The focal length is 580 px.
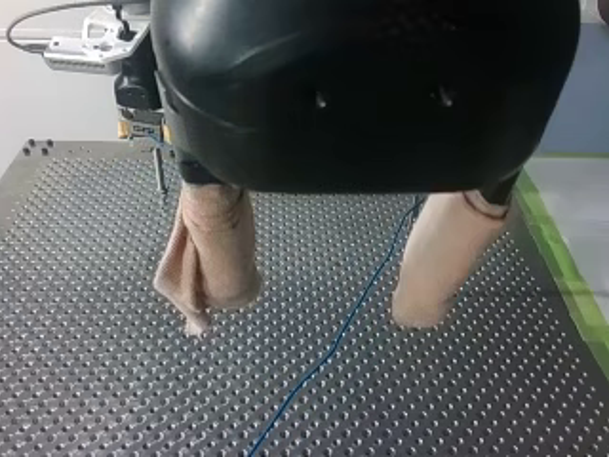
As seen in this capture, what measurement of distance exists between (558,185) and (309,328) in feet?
1.765

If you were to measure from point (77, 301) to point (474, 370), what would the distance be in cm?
46.9

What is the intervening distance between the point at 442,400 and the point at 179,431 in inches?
10.54

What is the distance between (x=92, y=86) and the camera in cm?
135.9

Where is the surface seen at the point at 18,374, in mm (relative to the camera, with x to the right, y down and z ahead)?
(-300, 152, 601)

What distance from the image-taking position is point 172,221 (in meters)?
0.835

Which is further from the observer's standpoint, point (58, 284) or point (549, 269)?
point (549, 269)

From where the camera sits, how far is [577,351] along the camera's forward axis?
0.662 m

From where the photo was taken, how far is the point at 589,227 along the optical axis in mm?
866

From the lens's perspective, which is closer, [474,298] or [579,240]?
[474,298]

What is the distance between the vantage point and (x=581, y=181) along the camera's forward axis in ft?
3.207

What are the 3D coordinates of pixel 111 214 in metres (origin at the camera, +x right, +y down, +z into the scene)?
(-0.282, -0.021, 0.845)

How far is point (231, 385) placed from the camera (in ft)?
1.970

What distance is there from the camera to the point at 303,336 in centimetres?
66.3

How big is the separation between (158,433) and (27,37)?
109.5cm

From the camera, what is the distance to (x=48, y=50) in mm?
603

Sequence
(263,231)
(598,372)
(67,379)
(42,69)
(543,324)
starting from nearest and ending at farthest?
(67,379) → (598,372) → (543,324) → (263,231) → (42,69)
